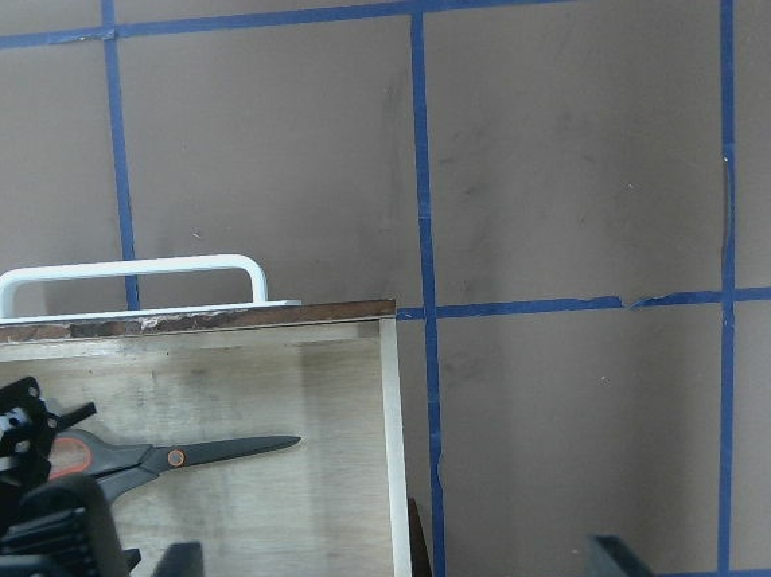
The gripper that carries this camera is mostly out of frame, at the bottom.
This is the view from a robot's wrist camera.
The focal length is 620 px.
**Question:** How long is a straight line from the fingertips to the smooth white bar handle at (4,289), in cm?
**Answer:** It's 32.3 centimeters.

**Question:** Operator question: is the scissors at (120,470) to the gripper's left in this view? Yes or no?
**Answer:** yes

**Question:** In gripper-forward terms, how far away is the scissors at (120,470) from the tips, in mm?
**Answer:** 242 millimeters forward.

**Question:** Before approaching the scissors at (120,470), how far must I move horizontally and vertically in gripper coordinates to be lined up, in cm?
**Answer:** Move the gripper 15.8 centimeters left and 6.0 centimeters down.

